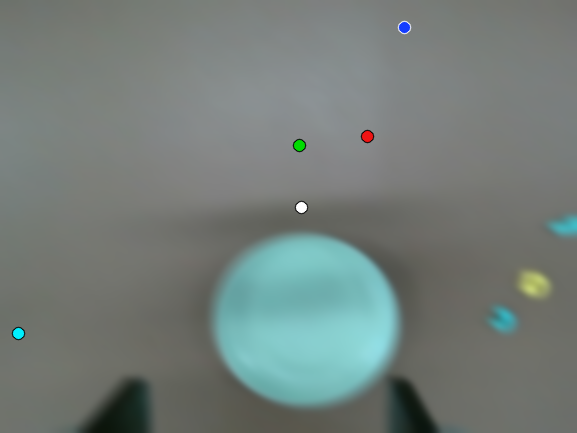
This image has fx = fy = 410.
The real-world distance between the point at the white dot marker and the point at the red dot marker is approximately ten centimetres.
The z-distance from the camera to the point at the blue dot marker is forty-one centimetres.
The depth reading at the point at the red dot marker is forty-three centimetres.
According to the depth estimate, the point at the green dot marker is forty-three centimetres from the camera.
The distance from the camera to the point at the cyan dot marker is forty-seven centimetres.
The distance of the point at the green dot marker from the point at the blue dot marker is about fifteen centimetres.
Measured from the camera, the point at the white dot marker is forty-four centimetres away.
